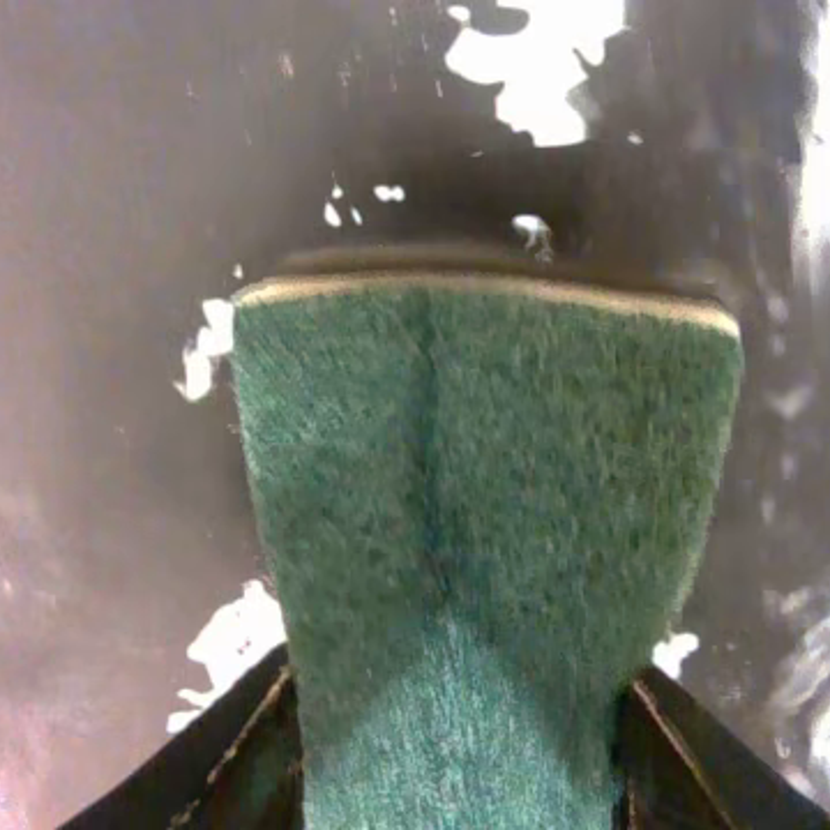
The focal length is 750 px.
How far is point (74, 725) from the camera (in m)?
0.125
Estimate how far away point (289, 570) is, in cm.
8.6
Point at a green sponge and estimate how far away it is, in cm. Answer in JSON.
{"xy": [489, 413], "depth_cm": 8.0}
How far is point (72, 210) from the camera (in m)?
0.102
